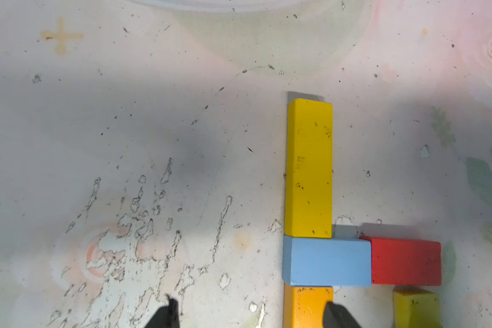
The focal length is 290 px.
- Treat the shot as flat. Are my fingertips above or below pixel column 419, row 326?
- The fingertips appear above pixel column 419, row 326 in the shot.
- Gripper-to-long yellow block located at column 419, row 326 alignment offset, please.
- That's 11.7 cm to the right and 11.0 cm down.
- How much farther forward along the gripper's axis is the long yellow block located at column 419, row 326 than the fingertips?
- 6.1 cm.
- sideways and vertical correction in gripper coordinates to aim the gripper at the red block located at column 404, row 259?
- In the gripper frame, pointing the fingers straight at the red block located at column 404, row 259 calls for a shift of 10.9 cm to the right and 7.5 cm down.
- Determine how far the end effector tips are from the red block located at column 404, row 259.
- It's 15.7 cm.
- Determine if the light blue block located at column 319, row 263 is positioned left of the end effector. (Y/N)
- N
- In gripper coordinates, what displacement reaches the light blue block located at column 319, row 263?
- In the gripper's own frame, the offset from the fingertips to the light blue block located at column 319, row 263 is 4.5 cm to the right, 6.4 cm down and 7.2 cm forward.
